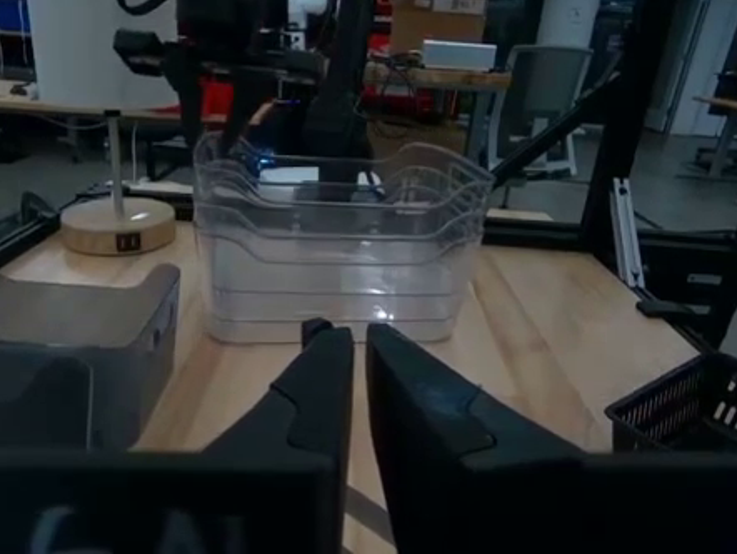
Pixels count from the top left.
Distance from the end of the fingers to the basket located at <337, 251>, please. Report lengths in cm.
Around 33.8 centimetres
